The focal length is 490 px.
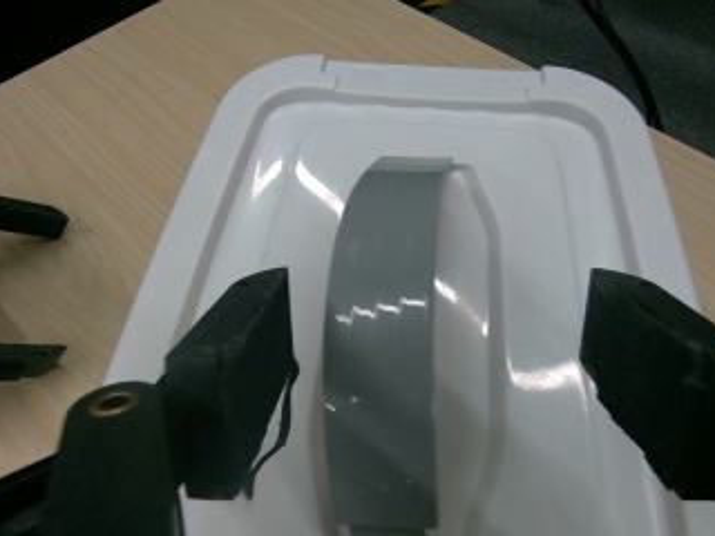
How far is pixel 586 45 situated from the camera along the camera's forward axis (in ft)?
4.520

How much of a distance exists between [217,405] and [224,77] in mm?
395

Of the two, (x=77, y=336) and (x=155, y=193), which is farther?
(x=155, y=193)

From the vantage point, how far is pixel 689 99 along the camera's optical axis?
1.242 metres

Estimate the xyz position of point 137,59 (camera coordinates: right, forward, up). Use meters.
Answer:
(-0.187, 0.431, 0.179)

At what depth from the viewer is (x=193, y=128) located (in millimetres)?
383

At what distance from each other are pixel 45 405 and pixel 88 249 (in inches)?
4.03

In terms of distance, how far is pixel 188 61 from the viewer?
426 mm

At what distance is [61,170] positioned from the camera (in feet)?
1.210

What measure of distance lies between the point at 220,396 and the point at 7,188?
1.240ft

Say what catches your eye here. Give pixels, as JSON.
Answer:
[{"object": "grey handle", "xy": [394, 336]}]

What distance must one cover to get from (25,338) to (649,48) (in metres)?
1.647

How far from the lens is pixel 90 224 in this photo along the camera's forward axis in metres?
0.342

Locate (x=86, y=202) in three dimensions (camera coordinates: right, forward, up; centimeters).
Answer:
(-18.7, 35.2, 4.6)

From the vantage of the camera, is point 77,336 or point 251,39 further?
point 251,39

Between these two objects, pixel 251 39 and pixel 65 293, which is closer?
pixel 65 293

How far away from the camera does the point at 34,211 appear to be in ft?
1.048

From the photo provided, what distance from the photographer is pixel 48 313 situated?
1.012 ft
